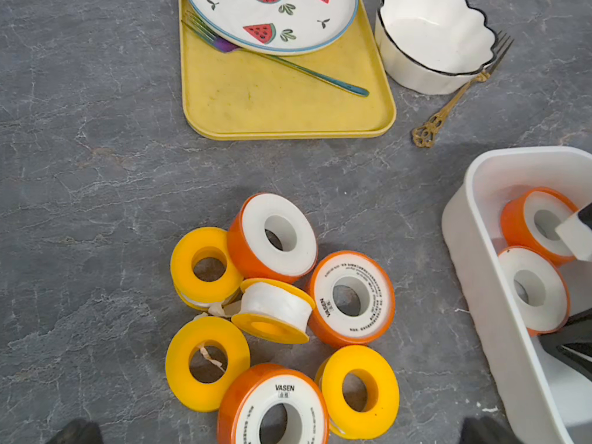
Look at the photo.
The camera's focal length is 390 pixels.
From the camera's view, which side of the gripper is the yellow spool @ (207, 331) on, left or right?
Left
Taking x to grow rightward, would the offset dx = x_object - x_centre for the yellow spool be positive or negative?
Negative
